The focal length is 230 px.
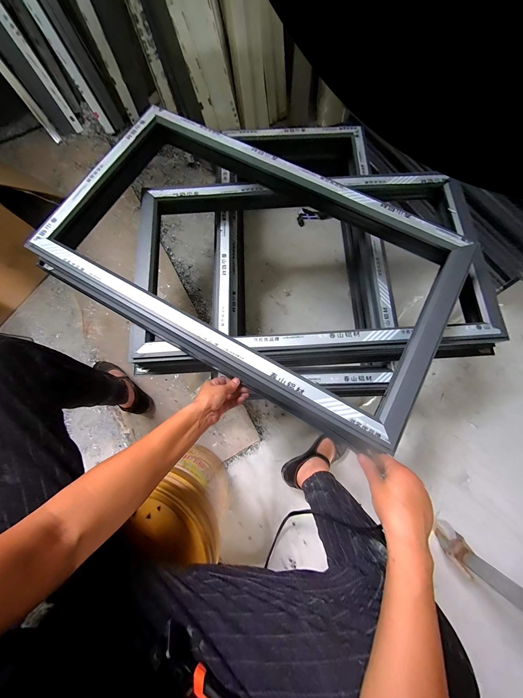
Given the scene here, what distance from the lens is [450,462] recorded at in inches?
30.80

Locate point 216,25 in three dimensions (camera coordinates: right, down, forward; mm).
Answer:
(-141, -1020, 741)

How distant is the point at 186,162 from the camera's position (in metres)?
0.993

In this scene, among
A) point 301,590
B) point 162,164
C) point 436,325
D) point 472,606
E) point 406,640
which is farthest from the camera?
point 162,164

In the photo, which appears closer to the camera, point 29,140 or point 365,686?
point 365,686

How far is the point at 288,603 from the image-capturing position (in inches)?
12.02

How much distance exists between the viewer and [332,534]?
44.7 cm

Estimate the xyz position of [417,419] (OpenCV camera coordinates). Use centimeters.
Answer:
(53.8, 24.4, 81.0)

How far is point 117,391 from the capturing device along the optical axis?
665 mm

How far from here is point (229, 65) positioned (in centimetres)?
81.3

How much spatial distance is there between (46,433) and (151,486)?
0.183 m

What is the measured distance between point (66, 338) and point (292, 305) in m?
0.860

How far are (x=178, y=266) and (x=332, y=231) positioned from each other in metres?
0.639

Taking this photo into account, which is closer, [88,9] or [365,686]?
[365,686]

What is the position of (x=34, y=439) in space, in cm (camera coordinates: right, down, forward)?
(-33.6, 13.3, 34.6)

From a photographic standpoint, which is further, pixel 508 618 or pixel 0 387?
pixel 508 618

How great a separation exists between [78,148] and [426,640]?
167.5 cm

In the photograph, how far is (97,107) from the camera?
0.973 metres

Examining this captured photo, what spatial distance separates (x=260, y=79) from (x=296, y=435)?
1.291 meters

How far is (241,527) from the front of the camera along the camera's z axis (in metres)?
0.731

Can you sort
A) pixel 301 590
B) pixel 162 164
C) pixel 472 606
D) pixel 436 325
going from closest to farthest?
pixel 301 590 < pixel 436 325 < pixel 472 606 < pixel 162 164

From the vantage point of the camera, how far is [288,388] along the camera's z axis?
442 millimetres

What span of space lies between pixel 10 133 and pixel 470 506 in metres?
2.231
